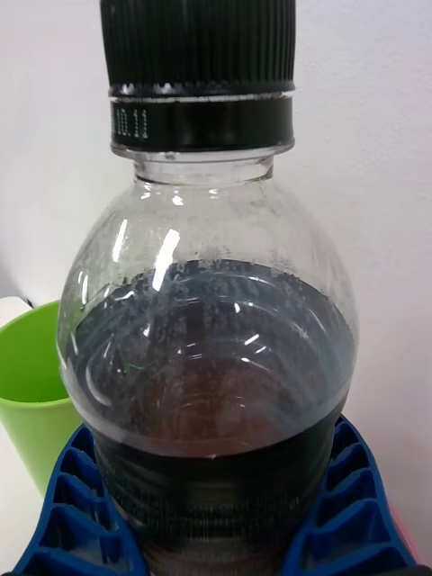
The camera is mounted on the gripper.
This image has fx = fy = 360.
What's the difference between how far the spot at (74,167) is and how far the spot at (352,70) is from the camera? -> 7.8in
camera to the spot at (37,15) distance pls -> 13.7in
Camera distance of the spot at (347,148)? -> 9.6in
